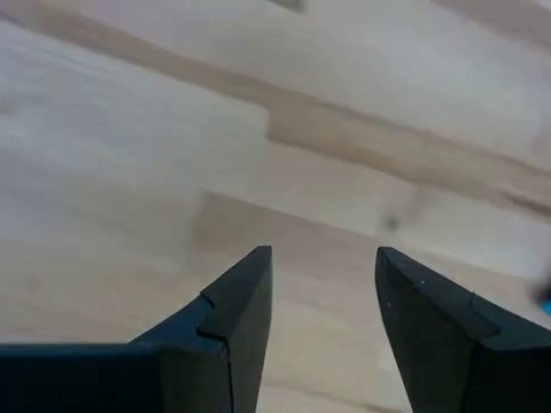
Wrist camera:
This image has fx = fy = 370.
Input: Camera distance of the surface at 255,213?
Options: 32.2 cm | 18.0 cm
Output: 18.0 cm
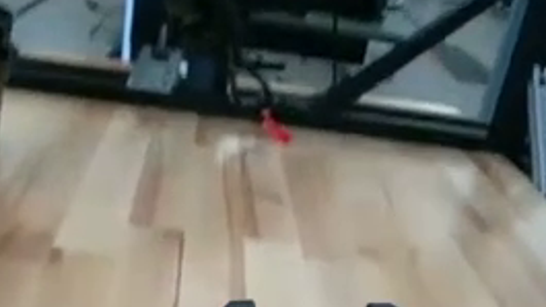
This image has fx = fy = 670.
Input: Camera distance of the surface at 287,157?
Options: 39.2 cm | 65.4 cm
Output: 65.4 cm
